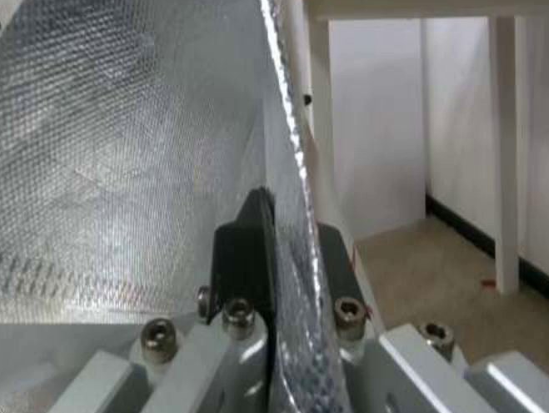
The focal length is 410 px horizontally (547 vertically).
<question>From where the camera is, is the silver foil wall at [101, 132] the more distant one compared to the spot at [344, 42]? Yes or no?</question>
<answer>no</answer>
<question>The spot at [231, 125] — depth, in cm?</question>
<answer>Roughly 18.0 centimeters.</answer>
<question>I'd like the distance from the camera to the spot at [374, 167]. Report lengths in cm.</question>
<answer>Approximately 146.6 centimeters.</answer>
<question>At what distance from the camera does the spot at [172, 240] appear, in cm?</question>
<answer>Looks like 18.3 centimeters.</answer>
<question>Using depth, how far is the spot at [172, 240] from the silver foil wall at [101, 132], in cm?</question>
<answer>About 4.8 centimeters apart.</answer>
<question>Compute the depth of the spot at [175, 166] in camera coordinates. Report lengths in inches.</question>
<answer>The depth is 7.2 inches.</answer>
